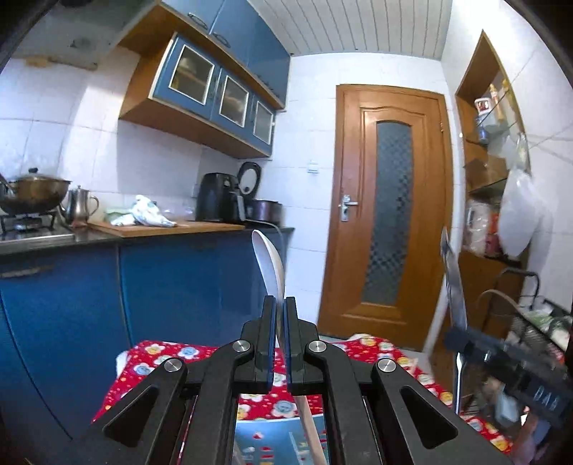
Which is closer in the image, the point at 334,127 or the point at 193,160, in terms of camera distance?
the point at 193,160

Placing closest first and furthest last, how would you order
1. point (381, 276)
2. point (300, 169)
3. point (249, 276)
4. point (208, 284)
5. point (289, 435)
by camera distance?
point (289, 435)
point (208, 284)
point (249, 276)
point (381, 276)
point (300, 169)

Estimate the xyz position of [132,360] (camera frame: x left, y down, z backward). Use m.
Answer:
(0.275, 0.214, -0.299)

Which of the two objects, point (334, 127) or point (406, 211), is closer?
point (406, 211)

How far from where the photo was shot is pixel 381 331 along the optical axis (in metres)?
1.397

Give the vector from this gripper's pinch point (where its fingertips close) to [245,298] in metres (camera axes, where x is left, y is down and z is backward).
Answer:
(0.192, 0.251, -1.028)

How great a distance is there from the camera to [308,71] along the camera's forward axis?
1432 millimetres

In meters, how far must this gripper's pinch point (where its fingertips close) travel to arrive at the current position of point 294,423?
0.133

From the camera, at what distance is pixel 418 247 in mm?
1275

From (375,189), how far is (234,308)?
113.9 centimetres

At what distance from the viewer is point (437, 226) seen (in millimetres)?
1207

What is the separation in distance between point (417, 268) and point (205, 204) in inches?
55.27

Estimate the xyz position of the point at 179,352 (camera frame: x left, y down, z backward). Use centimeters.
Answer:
(20.2, 21.3, -36.9)

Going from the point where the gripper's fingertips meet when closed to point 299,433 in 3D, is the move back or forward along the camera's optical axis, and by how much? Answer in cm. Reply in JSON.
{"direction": "forward", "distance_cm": 2.6}

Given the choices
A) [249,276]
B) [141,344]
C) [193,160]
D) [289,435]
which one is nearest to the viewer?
[289,435]

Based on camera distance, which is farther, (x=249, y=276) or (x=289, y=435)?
(x=249, y=276)

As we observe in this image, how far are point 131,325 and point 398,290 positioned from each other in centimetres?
150.0

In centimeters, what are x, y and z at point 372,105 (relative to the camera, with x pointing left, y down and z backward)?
(-66.1, -101.7, -127.5)

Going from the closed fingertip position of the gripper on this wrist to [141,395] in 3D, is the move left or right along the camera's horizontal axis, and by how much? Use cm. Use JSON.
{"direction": "left", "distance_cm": 4.4}

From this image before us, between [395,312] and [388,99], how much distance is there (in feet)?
5.074

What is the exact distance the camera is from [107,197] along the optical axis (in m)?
0.794

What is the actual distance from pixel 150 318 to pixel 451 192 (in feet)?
5.758

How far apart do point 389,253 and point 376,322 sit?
1.651 feet

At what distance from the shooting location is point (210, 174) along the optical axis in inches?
45.61

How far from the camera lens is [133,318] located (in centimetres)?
53.4

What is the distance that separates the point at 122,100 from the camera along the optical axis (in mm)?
710

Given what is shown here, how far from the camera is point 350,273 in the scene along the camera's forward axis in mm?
1455
